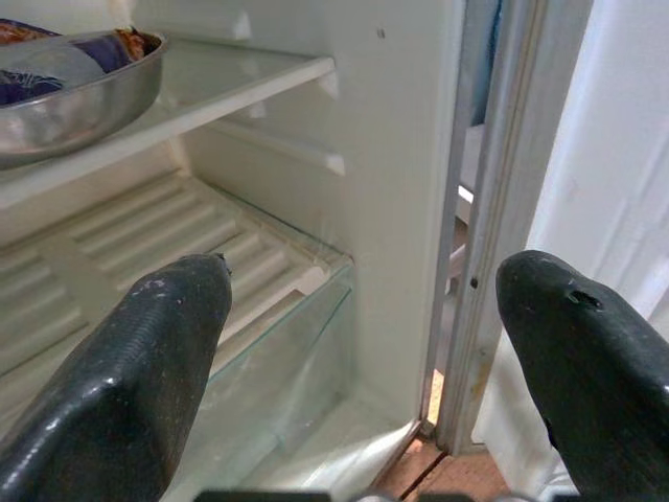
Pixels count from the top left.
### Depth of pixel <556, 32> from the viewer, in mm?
Around 212 millimeters.

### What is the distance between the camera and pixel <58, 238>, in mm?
Around 400 millimeters.

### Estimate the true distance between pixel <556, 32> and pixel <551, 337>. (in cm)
Around 19.8 centimeters.

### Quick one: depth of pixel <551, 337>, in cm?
Around 7.7 centimeters.

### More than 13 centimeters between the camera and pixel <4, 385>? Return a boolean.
True

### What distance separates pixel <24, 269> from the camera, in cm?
Around 36.9 centimeters.

